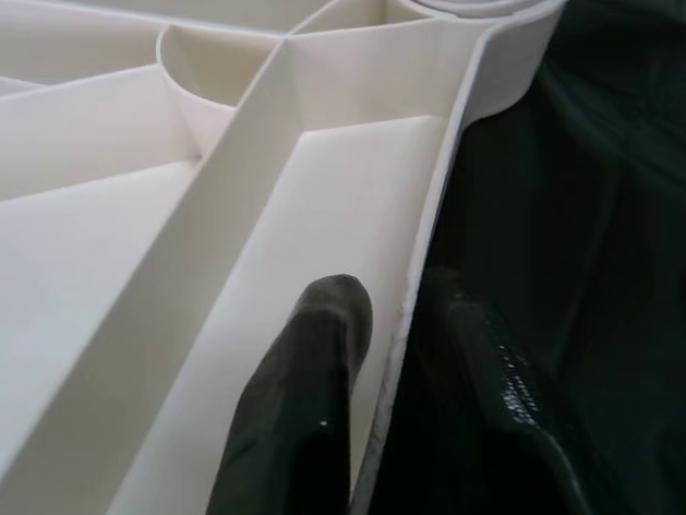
**Question:** Which is nearer to us in this shot, the spot at x=462, y=344 or the spot at x=334, y=109?
**Answer:** the spot at x=462, y=344

**Question:** The spot at x=337, y=218 and the spot at x=336, y=313: distance in inches?
**Answer:** 3.5 in

**Question:** What's the z-distance of the spot at x=399, y=308 from the camera in inches?
**Answer:** 3.2 in

**Question:** Give me the depth of the spot at x=336, y=313. Give it in inches.
**Answer:** 2.8 in

